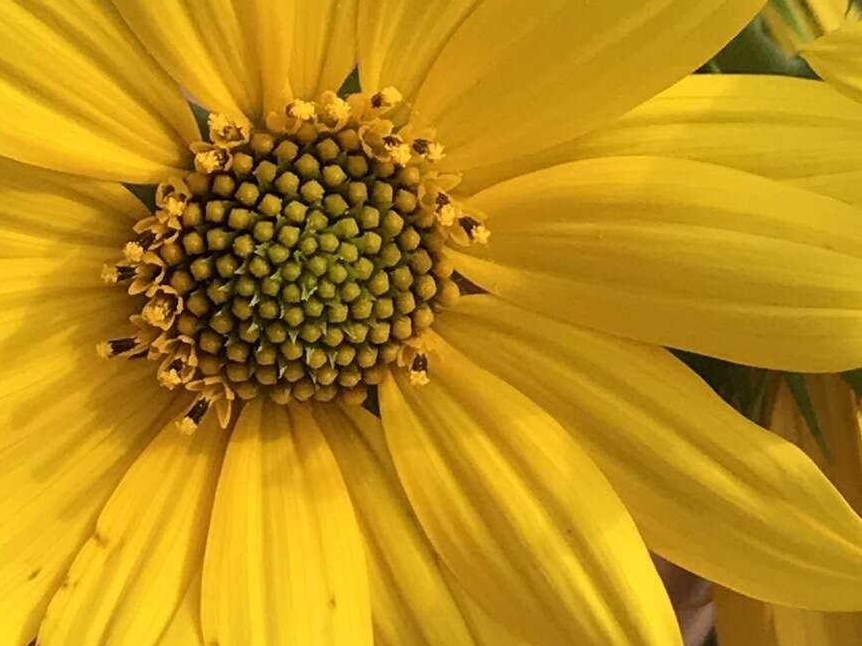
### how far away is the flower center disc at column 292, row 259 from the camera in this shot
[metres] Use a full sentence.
Relative to the camera, the flower center disc at column 292, row 259 sits at a depth of 0.122 metres.

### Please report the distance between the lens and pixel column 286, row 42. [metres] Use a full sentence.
From the viewpoint of this photo, pixel column 286, row 42 is 0.118 metres away.

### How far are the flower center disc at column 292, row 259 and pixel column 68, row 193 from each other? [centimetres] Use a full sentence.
A string stretched from the flower center disc at column 292, row 259 to pixel column 68, row 193 would measure 1.1 centimetres.

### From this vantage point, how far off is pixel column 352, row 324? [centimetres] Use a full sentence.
Along the camera's viewing axis, pixel column 352, row 324 is 12.1 centimetres out.

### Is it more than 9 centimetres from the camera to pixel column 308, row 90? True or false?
True

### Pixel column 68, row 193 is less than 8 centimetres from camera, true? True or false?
False

